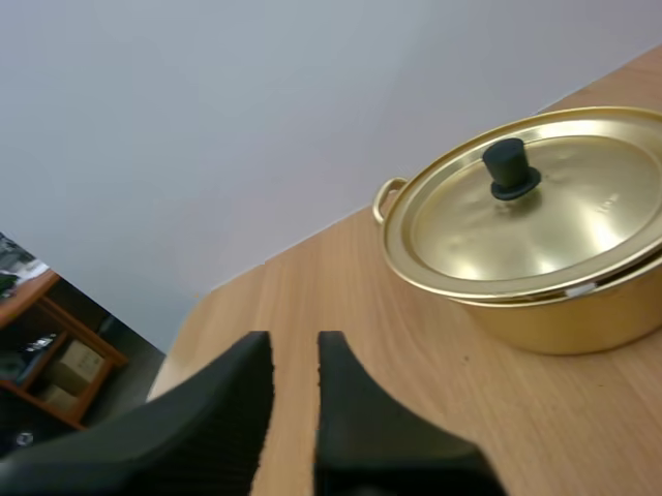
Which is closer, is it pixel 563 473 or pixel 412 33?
pixel 563 473

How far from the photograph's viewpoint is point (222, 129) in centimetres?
44.2

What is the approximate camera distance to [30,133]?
429 mm

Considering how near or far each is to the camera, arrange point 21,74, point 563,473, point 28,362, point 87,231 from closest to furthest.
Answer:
point 563,473, point 21,74, point 87,231, point 28,362

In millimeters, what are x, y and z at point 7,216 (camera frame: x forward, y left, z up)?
(481, 399, 37)

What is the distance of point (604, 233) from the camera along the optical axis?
18.5cm

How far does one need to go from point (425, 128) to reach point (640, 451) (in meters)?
0.357

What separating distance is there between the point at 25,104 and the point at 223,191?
214 millimetres

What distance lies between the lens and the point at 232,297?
0.515 metres

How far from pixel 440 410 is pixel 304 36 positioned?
0.355 meters

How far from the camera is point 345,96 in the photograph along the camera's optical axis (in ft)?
1.405

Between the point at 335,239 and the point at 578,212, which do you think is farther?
the point at 335,239

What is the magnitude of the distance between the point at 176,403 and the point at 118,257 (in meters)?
0.523

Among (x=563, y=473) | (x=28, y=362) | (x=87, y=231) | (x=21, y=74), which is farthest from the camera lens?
(x=28, y=362)

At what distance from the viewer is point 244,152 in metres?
0.458

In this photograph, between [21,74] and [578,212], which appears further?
[21,74]

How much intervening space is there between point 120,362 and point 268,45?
213.7 cm

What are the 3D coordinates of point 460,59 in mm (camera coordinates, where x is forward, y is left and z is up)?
(410, -126, 193)

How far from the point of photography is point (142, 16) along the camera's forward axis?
37.4cm

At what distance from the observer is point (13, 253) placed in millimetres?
2310

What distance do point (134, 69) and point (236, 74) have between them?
0.330 feet

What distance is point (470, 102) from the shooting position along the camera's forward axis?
1.426ft

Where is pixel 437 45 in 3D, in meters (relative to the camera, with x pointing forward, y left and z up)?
(0.403, -0.099, 0.203)
